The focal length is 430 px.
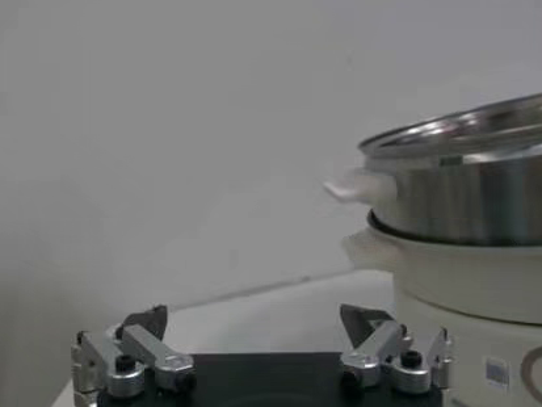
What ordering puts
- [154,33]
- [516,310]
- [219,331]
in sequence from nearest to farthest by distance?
[516,310] → [219,331] → [154,33]

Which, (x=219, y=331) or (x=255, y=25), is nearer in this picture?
(x=219, y=331)

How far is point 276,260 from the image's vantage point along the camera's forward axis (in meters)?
0.717

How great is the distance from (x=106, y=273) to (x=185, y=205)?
185 millimetres

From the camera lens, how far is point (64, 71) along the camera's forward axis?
66.0cm

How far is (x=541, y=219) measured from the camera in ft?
0.891

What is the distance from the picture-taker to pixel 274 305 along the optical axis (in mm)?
644

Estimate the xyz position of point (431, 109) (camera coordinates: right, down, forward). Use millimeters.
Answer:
(241, -142, 678)

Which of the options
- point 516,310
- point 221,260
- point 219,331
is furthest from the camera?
point 221,260

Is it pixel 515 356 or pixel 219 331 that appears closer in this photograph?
pixel 515 356

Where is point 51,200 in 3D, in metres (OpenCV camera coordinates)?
(-0.369, -0.006, 0.695)

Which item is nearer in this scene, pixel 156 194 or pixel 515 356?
pixel 515 356

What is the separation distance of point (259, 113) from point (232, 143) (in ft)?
0.204

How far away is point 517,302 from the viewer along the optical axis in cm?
29.4

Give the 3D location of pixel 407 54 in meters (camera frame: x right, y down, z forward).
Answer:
(0.201, -0.221, 0.663)

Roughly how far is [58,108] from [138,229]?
0.234 metres

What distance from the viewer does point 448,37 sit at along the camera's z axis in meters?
0.660

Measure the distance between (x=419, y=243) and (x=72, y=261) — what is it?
597 mm

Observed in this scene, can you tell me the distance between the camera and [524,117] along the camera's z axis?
0.492 meters

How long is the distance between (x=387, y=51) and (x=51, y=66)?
52.1 centimetres

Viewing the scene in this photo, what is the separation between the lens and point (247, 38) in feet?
2.154

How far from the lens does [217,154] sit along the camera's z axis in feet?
2.251

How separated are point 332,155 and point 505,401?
439 millimetres
